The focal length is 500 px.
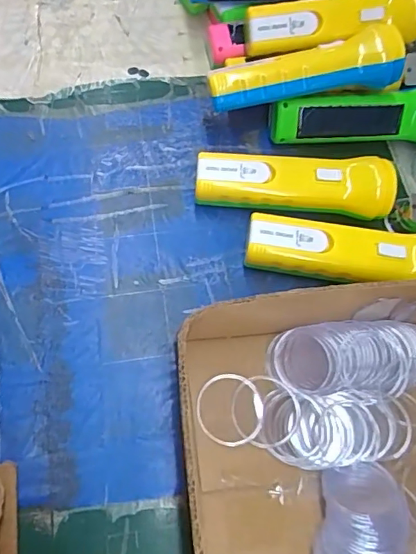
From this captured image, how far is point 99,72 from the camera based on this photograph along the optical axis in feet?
1.49

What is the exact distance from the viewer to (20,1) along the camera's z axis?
474mm

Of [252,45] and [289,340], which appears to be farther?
[252,45]

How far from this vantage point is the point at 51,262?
390 millimetres

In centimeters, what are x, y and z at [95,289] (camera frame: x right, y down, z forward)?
(-8.9, 0.9, 38.8)

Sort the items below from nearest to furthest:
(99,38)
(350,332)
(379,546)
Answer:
(379,546) < (350,332) < (99,38)

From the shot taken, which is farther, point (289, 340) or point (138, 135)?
point (138, 135)

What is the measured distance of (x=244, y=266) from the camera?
408mm

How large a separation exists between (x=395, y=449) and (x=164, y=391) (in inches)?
6.30

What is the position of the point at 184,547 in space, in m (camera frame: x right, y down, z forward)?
(-0.017, 0.172, 0.344)

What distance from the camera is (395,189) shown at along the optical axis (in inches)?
16.44

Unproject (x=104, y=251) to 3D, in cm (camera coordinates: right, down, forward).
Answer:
(-8.4, -2.1, 39.9)

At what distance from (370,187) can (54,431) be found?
0.30m

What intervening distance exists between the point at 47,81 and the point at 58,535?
1.225 feet

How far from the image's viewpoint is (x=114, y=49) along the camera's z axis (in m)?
0.47

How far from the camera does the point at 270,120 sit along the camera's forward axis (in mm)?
437

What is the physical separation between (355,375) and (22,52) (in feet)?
1.36

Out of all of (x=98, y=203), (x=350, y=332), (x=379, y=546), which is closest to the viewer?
(x=379, y=546)

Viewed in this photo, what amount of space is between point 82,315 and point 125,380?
0.06m

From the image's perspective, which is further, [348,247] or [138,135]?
[138,135]

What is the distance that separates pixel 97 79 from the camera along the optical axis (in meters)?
0.45

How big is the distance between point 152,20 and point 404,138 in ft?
0.90

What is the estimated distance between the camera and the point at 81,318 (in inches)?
14.96
